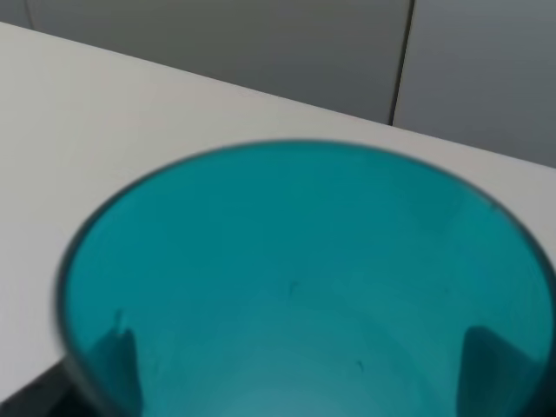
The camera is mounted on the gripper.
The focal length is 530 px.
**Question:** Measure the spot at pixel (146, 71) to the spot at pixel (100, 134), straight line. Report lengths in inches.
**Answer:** Estimated: 3 in.

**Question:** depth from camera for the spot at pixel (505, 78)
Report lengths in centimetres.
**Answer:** I'd say 39 cm.

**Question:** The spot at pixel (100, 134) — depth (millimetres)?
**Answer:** About 306 mm from the camera.

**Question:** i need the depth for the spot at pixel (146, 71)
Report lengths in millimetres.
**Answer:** Looks like 359 mm.

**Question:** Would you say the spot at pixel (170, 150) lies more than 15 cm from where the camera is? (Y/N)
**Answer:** Y

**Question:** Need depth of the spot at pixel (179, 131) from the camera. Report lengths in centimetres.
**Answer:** The camera is 31 cm from the spot at pixel (179, 131).

